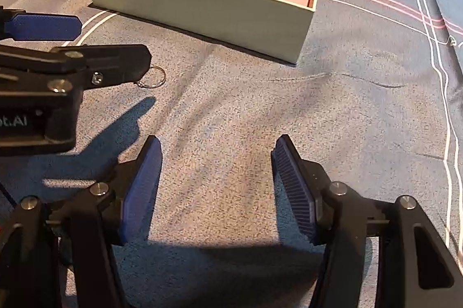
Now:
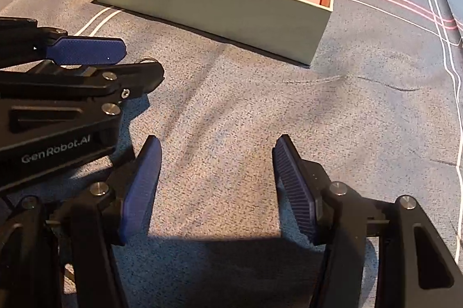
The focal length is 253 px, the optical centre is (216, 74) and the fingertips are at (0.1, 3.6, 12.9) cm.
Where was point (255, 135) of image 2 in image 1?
[242, 129]
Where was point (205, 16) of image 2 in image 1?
[197, 19]
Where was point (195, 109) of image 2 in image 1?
[186, 104]
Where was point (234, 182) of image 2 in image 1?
[222, 173]
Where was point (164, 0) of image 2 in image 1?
[157, 4]
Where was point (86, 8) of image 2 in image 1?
[83, 11]
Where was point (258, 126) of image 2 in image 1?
[245, 121]
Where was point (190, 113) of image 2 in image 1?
[181, 108]
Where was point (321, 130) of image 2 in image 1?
[305, 123]
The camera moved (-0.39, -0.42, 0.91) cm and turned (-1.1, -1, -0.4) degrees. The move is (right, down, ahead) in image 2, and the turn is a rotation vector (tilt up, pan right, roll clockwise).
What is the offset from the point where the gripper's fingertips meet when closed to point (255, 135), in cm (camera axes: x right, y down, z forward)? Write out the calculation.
Same point in image 1: (242, 129)
Lens distortion: small
With the camera's turn undone = (242, 129) rotated by (1.1, 1, 0.4) degrees = (246, 124)
Disparity in y = 124 - 135 = -11 px
Pixels from centre = 124 - 74 = 50 px
Depth = (focal length * move down - pixels from centre * move ahead) / disparity = (253 * (-0.42) - 50 * 0.91) / (-11) = (-106.26 - 45.5) / (-11) = -151.76 / (-11) = 13.8 cm
Right of the camera = (x - centre x) * depth / focal length = (255 - 216) * 13.8 / 253 = 2.1 cm
Down from the camera = (y - centre y) * depth / focal length = (135 - 74) * 13.8 / 253 = 3.3 cm
From the fingertips = (right, down, depth) - fingertips = (2.1, 3.3, 13.8) - (0.1, 3.6, 12.9) = (2.0, -0.3, 0.9) cm
Between the fingers? maybe
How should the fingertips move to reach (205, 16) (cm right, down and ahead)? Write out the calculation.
Same point in image 1: (197, 19)
Lens distortion: small
With the camera's turn undone = (197, 19) rotated by (1.1, 1, 0.4) degrees = (202, 14)
Disparity in x = 202 - 205 = -3 px, too small to triangulate
Depth ≈ 17.3 cm
Right of the camera = (x - centre x) * depth / focal length = (205 - 216) * 17.3 / 253 = -0.8 cm
Down from the camera = (y - centre y) * depth / focal length = (16 - 74) * 17.3 / 253 = -4.0 cm
From the fingertips = (right, down, depth) - fingertips = (-0.8, -4.0, 17.3) - (0.1, 3.6, 12.9) = (-0.9, -7.6, 4.4) cm
Between the fingers? no
